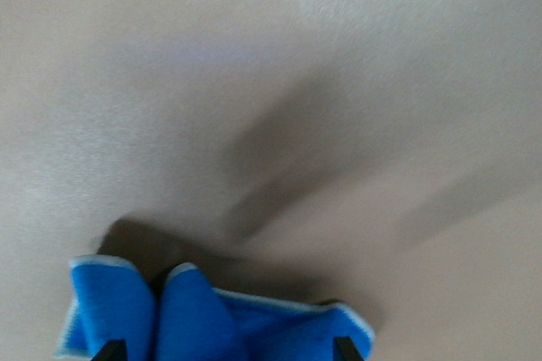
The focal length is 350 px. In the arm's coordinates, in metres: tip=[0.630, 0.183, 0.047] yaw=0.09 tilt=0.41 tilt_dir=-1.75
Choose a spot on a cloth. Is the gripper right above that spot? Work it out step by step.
Cloth: pixel (221, 359)
Going straight down, the gripper lands at: (245, 274)
Offset right in the picture: about -0.007 m
Offset up in the picture: about -0.021 m
Picture right, in the arm's axes = (cos(yaw), sin(yaw)) = (cos(0.09), sin(0.09)) = (0.996, 0.090)
Picture up, in the arm's axes = (-sin(yaw), cos(yaw)) = (-0.090, 0.996)
Move = offset right * picture right + offset up * picture up = -0.007 * (0.996, 0.090) + (-0.021) * (-0.090, 0.996) = (-0.005, -0.022) m
Goal = tip + move = (0.630, 0.183) + (-0.005, -0.022) = (0.625, 0.161) m
Length of the move = sqrt((-0.005)^2 + (-0.022)^2) = 0.023 m
Lined up (within 0.02 m)? 0.023 >= 0.02, so no
